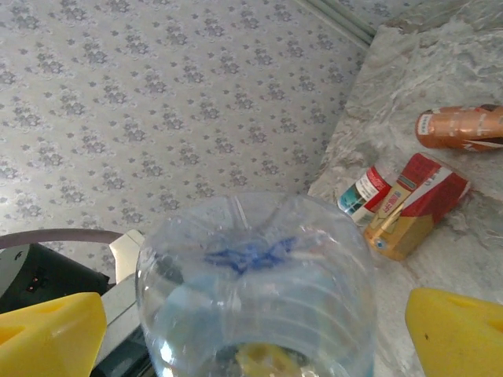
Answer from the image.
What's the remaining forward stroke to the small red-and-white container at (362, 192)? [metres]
0.358
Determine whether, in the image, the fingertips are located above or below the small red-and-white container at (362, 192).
Below
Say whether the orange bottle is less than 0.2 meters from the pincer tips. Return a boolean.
False
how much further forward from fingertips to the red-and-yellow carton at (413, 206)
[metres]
0.269
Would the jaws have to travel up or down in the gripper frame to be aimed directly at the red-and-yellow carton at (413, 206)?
down
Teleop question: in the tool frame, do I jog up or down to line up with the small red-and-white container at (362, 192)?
down
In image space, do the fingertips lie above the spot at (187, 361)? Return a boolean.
True
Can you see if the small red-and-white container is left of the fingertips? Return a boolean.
False
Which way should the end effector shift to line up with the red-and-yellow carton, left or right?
right
